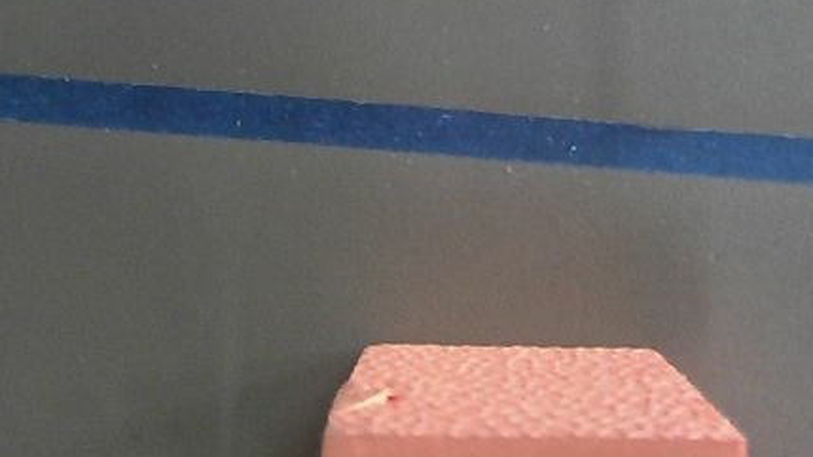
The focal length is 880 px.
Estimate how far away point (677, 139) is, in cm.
18.4
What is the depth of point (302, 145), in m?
0.182
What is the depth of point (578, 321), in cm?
18.1
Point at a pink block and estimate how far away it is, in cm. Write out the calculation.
Pixel: (459, 448)
Edges: (323, 448), (745, 448)
Apparent span = 745 - 323 = 422 px
Physical span ≈ 5.9 cm
Depth = focal length × physical span / apparent span = 880 × 5.9 / 422 = 12.3 cm
